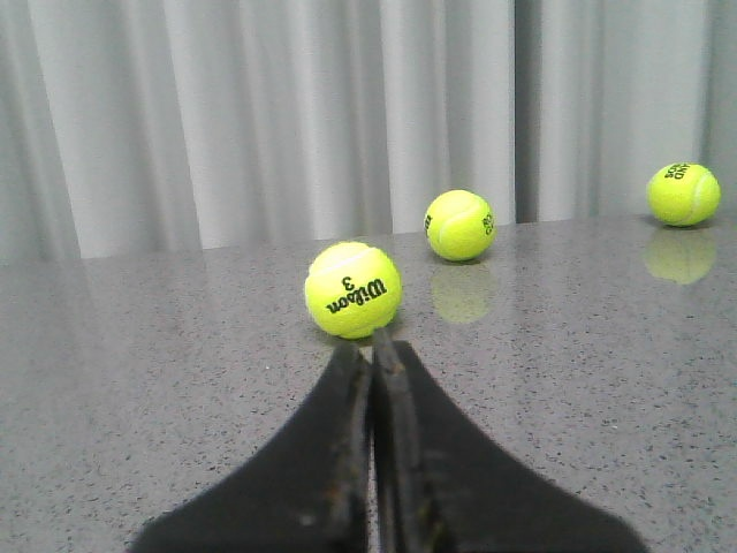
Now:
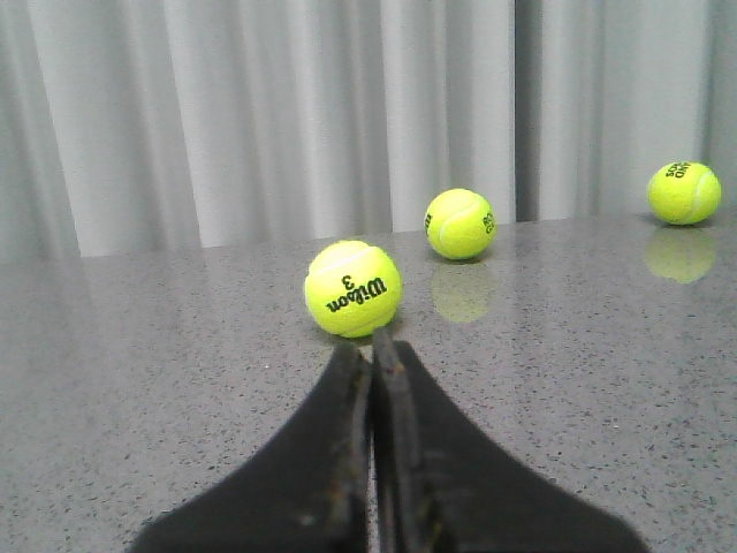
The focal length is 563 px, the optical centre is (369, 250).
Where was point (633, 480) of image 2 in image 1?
[632, 481]
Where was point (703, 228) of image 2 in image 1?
[702, 229]
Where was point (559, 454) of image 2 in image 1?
[558, 455]
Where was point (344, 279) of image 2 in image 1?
[344, 280]
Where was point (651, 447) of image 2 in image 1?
[649, 448]
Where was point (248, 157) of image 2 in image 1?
[248, 158]
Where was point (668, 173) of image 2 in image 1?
[667, 174]
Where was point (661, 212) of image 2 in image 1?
[660, 213]
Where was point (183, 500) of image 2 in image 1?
[184, 500]
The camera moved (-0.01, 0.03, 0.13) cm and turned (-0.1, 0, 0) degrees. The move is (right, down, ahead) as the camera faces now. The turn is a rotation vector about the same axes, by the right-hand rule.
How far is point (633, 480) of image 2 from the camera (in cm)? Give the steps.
In image 1: (632, 481)
Lens distortion: small
With the camera's turn undone = (632, 481) rotated by (0.1, 0, 0) degrees = (632, 480)
Parallax in x = 632 - 633 = -1 px, too small to triangulate
Depth by eye ~ 24.3 cm
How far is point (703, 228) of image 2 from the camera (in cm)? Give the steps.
In image 1: (702, 229)
Lens distortion: small
With the camera's turn undone = (702, 229) rotated by (0.1, 0, 0) degrees = (702, 228)
Parallax in x = 702 - 703 = -1 px, too small to triangulate
Depth by eye ~ 57.8 cm
